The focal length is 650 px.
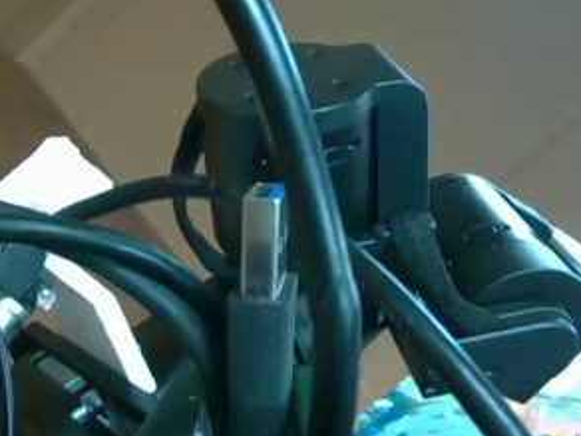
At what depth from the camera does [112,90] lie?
1012mm

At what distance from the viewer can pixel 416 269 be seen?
22.0 centimetres

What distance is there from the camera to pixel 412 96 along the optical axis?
197mm

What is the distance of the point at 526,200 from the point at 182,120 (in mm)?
525

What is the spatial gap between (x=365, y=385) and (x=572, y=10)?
2.027ft

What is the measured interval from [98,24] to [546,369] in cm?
93.3

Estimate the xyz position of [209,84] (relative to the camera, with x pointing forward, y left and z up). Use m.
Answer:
(0.195, 0.025, 0.041)

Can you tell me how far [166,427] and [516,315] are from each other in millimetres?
176

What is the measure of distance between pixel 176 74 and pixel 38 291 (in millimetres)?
853

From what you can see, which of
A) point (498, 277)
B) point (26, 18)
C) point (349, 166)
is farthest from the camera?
point (26, 18)

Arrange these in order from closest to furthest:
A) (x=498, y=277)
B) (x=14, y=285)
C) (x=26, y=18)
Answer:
1. (x=14, y=285)
2. (x=498, y=277)
3. (x=26, y=18)

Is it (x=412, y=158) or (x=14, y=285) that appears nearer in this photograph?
(x=14, y=285)

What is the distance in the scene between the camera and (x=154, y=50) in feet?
3.254

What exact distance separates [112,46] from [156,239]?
1.037ft

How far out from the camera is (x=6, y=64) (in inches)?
38.39

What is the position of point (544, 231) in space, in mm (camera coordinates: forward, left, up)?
(265, -101, -5)

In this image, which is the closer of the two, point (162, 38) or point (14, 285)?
point (14, 285)

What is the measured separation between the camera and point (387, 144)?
0.666 feet

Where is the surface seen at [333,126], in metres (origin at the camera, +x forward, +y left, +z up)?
(0.186, -0.012, 0.027)

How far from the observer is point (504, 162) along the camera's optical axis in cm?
93.2

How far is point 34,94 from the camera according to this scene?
38.86 inches

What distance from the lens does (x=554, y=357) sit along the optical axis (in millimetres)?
235
